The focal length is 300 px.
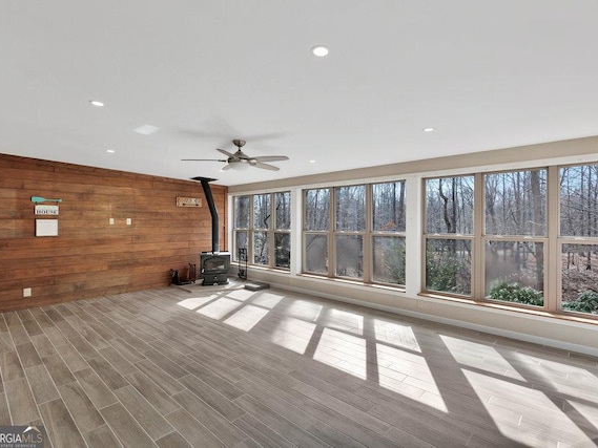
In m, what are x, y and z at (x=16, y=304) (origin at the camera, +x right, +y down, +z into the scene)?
(-4.59, 1.32, 5.12)

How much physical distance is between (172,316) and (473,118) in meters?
4.83

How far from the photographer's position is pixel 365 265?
5.56 m

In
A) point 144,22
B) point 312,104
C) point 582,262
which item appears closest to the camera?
point 144,22

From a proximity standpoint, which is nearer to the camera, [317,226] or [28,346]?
[28,346]

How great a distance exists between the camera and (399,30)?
1598 millimetres

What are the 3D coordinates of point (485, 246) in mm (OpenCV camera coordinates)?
(2709, 322, 4227)

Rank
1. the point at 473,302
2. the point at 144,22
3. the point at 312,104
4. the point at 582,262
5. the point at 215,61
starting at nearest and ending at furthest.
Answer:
the point at 144,22 → the point at 215,61 → the point at 312,104 → the point at 582,262 → the point at 473,302

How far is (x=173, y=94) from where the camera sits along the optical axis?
2491mm

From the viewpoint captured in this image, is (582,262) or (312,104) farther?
(582,262)

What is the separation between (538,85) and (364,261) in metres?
3.90

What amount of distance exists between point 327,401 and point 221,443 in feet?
2.90

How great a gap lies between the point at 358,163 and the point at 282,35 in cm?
352

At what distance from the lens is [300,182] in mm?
6491

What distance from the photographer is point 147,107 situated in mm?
2778

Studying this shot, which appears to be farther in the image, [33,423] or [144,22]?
[33,423]

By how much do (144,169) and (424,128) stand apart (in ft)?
17.1

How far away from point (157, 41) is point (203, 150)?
8.47ft

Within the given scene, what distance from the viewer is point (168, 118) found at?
9.93 feet

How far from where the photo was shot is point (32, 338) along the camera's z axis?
3.90m

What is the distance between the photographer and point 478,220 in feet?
14.0

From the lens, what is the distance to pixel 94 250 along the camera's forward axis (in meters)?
5.95

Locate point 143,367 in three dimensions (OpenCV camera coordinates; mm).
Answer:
(-1569, 1461, 3120)
